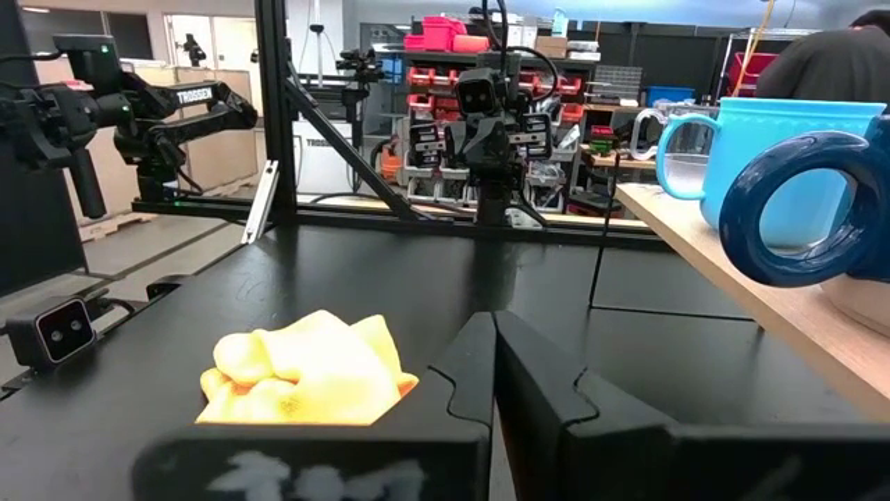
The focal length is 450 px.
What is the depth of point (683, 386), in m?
0.401
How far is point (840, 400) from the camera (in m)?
0.389
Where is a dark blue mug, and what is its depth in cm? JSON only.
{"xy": [851, 252], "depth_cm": 18.7}
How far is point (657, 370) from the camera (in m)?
0.420
